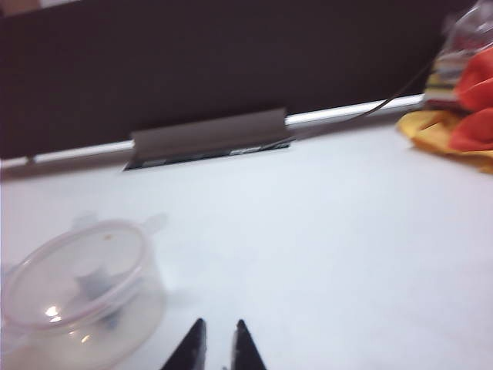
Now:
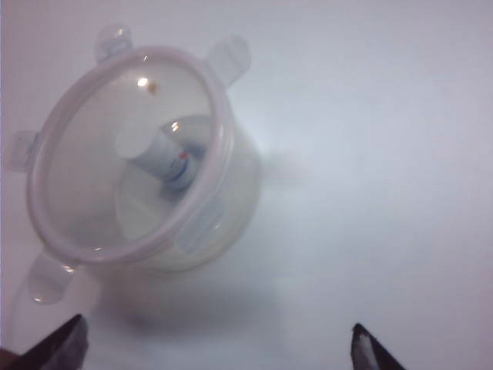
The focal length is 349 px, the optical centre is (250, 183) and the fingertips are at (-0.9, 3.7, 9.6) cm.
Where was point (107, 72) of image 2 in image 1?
[78, 233]
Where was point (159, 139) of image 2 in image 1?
[103, 268]
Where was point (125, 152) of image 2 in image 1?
[78, 272]
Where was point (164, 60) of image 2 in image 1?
[117, 225]
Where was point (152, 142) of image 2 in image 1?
[98, 268]
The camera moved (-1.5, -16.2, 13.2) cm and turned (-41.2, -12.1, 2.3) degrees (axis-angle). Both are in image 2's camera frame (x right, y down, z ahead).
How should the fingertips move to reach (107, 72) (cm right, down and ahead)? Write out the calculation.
Match in image 1: (78, 233)
Lens distortion: small
Without the rotation = (78, 233) rotated by (41.2, 12.1, -2.3) degrees = (141, -31)
Parallax in y = -31 - 72 = -103 px
Pixels from centre = -31 - 183 = -214 px
Depth = (focal length * move down - pixels from centre * move ahead) / parallax = (349 * (-16.2) - (-214) * 13.2) / (-103) = (-5653.8 - (-2824.8)) / (-103) = -2829 / (-103) = 27.5 cm
Right of the camera = (x - centre x) * depth / focal length = (107 - 250) * 27.5 / 349 = -11.3 cm
Down from the camera = (y - centre y) * depth / focal length = (72 - 183) * 27.5 / 349 = -8.7 cm
From the fingertips = (right, down, depth) - fingertips = (-11.3, -8.7, 27.5) - (-0.9, 3.7, 9.6) = (-10.4, -12.4, 17.9) cm
Between the fingers? no
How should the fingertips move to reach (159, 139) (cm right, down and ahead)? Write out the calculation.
Match in image 1: (103, 268)
Lens distortion: small
Without the rotation = (103, 268) rotated by (41.2, 12.1, -2.3) degrees = (176, 8)
Parallax in y = 8 - 139 = -131 px
Pixels from centre = 8 - 183 = -175 px
Depth = (focal length * move down - pixels from centre * move ahead) / parallax = (349 * (-16.2) - (-175) * 13.2) / (-131) = (-5653.8 - (-2310)) / (-131) = -3343.8 / (-131) = 25.5 cm
Right of the camera = (x - centre x) * depth / focal length = (159 - 250) * 25.5 / 349 = -6.6 cm
Down from the camera = (y - centre y) * depth / focal length = (139 - 183) * 25.5 / 349 = -3.2 cm
From the fingertips = (right, down, depth) - fingertips = (-6.6, -3.2, 25.5) - (-0.9, 3.7, 9.6) = (-5.7, -6.9, 15.9) cm
Between the fingers? no
